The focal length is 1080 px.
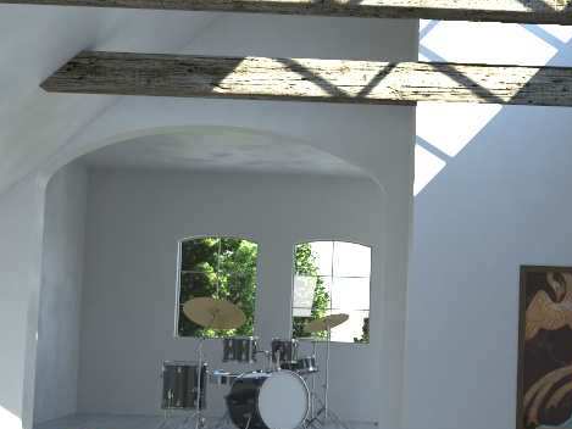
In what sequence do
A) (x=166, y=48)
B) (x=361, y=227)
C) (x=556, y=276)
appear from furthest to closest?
(x=361, y=227) > (x=166, y=48) > (x=556, y=276)

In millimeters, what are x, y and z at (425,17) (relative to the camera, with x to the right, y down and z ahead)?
(636, -901, 4940)

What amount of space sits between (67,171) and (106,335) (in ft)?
6.79

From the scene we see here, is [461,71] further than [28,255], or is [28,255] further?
[28,255]

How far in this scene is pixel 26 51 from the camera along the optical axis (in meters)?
6.43

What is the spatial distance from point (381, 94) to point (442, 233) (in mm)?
951

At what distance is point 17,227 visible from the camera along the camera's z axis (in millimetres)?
8170

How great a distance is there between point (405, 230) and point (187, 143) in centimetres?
382

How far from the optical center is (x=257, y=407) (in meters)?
10.5

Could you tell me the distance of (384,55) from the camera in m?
8.07

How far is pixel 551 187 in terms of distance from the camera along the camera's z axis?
661cm

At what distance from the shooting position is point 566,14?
4738mm

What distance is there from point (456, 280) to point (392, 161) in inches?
63.8

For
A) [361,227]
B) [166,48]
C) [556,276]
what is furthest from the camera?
[361,227]

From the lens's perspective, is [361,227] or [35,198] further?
[361,227]

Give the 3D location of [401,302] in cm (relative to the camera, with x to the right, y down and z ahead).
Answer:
(85, 65, 787)

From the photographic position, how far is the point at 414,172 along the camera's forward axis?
6.87 m

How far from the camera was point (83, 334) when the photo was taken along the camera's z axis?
1328cm

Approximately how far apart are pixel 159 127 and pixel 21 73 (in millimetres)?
1662

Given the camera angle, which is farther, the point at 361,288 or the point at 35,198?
the point at 361,288

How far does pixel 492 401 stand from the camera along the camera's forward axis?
6508 millimetres

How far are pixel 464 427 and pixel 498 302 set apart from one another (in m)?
0.79

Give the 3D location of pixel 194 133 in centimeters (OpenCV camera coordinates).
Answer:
(-86, -77, 1054)
